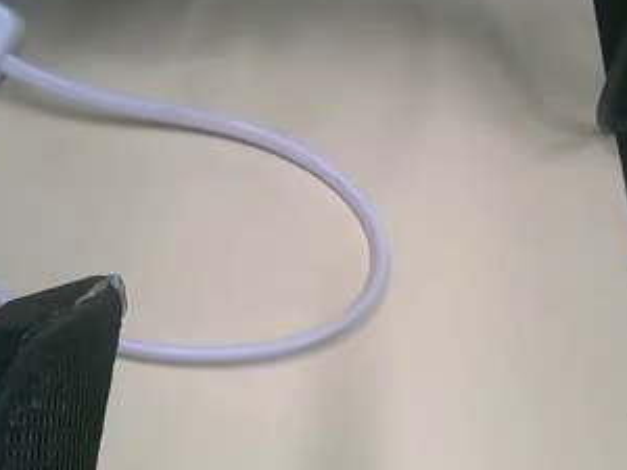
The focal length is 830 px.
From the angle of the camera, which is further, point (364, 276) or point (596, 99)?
point (596, 99)

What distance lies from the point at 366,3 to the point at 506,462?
18.7 cm

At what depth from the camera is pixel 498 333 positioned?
221mm

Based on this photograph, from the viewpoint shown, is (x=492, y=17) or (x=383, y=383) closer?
(x=383, y=383)

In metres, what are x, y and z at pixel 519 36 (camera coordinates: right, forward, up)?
(0.084, 0.333, 0.081)

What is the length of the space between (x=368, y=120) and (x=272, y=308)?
87 millimetres

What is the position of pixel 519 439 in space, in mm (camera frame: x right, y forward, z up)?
(50, 200, -50)

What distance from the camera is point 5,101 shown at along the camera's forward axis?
0.219 metres

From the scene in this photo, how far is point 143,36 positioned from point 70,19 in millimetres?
22

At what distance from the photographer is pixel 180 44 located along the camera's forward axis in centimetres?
25.9

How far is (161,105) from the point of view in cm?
23.3

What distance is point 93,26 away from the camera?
0.251 m

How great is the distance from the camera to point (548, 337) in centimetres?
22.6

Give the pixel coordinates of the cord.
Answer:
[310, 159]

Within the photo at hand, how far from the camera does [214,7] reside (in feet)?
0.913

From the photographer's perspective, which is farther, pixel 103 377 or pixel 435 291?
pixel 435 291

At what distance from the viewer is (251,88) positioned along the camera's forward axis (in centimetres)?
25.6

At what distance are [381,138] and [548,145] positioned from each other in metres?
0.067
